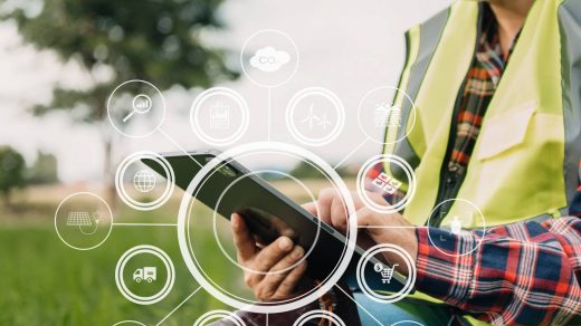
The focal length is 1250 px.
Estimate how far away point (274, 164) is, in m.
1.200
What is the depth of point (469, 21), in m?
1.312
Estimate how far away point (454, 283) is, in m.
1.095
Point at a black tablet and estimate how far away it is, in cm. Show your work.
Pixel: (260, 209)
Edges: (162, 153), (394, 287)
Size in pixels = sqrt((394 - 162)^2 + (287 - 153)^2) = 268 px
True size ≈ 24.0 cm
Depth = focal length * true size / size in pixels = 1250 * 24.0 / 268 = 111.9 cm
